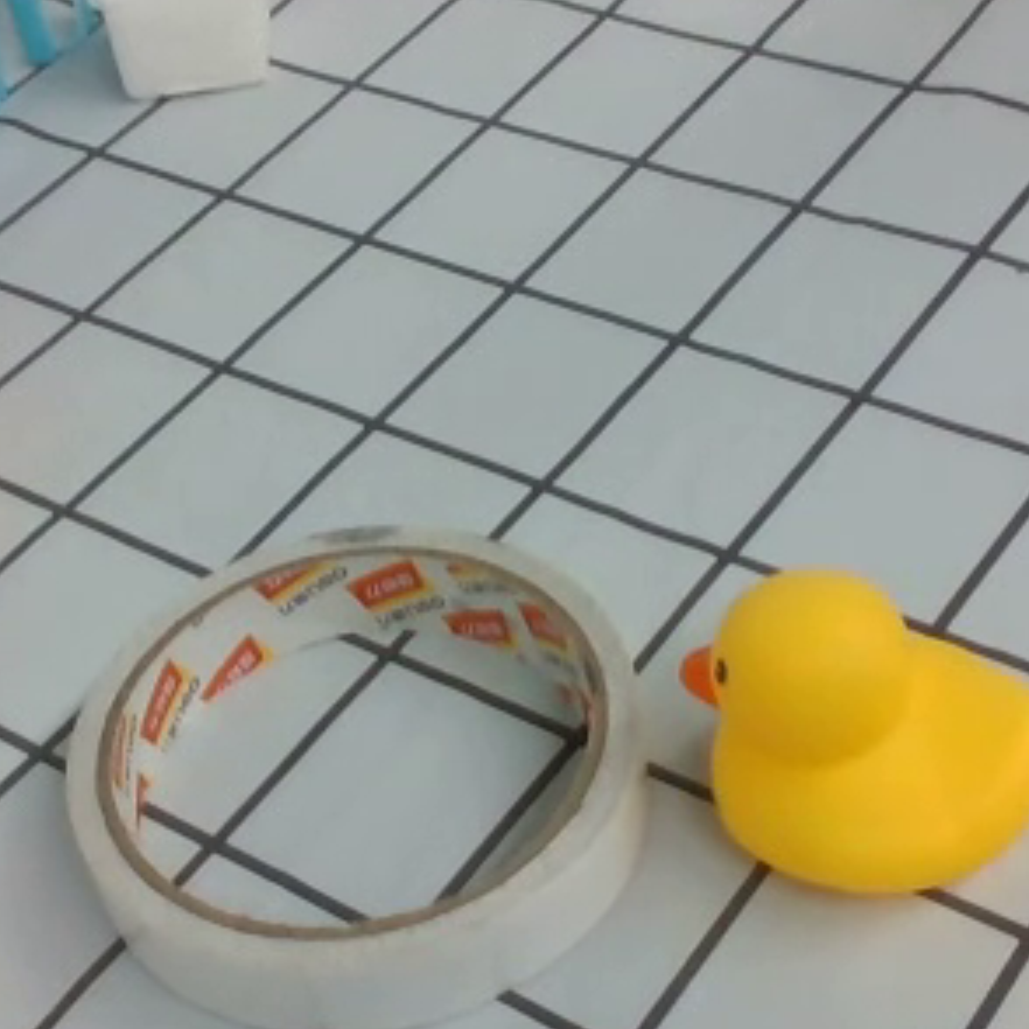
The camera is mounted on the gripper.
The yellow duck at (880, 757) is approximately five centimetres in width.
